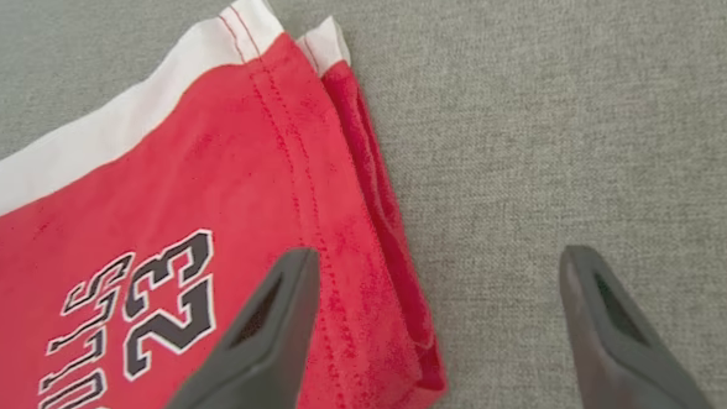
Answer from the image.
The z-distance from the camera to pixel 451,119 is 17 cm.
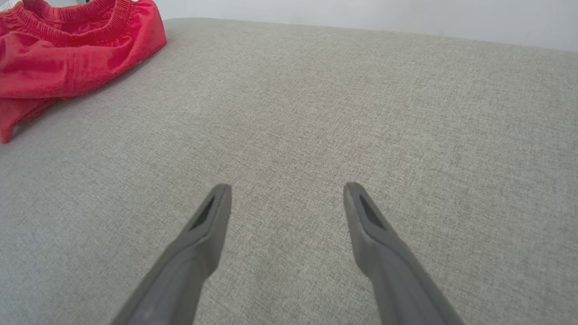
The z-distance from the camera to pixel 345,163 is 17 cm.
